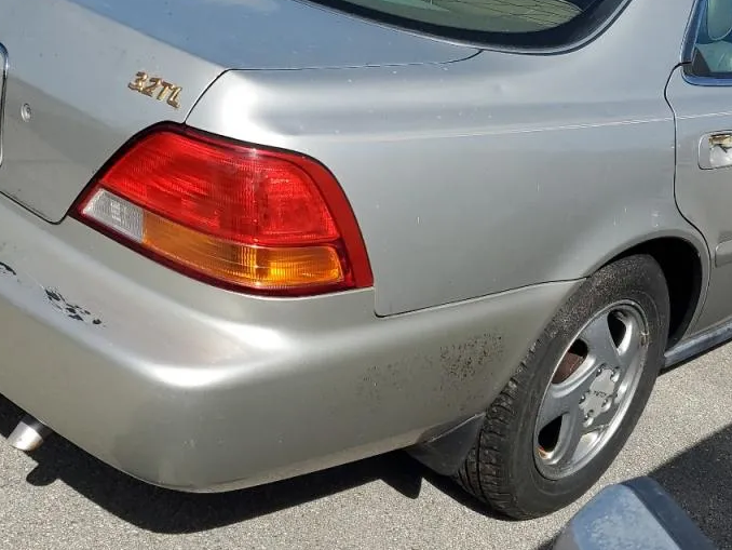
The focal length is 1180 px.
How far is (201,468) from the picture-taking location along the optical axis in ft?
6.83

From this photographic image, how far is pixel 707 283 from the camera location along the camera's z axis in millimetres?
2943

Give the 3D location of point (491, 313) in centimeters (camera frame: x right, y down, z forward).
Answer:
(25, 8, 231)

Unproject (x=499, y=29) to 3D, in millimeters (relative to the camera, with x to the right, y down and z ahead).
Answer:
(281, -516, 2457)

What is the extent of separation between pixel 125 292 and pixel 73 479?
33.1 inches

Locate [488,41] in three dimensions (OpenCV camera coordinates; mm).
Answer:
(250, -476, 2384)

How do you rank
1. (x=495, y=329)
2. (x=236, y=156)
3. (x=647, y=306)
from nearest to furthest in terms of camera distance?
(x=236, y=156)
(x=495, y=329)
(x=647, y=306)

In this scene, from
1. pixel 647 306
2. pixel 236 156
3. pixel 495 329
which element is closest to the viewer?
pixel 236 156

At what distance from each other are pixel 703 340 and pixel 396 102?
148 centimetres

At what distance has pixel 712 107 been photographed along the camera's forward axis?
8.95ft

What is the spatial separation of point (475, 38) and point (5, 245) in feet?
3.26

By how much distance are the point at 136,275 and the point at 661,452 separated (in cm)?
178

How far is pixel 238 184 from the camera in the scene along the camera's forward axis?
196cm

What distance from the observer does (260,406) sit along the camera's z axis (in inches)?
80.6

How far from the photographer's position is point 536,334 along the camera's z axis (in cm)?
244

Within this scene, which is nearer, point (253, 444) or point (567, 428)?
point (253, 444)

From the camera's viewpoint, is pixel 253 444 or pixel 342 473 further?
pixel 342 473

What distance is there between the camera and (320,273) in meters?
2.03

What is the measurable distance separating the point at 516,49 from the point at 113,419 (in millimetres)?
1068

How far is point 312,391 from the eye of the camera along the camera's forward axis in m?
2.09

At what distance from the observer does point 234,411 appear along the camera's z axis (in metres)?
2.03

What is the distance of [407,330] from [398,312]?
0.14ft
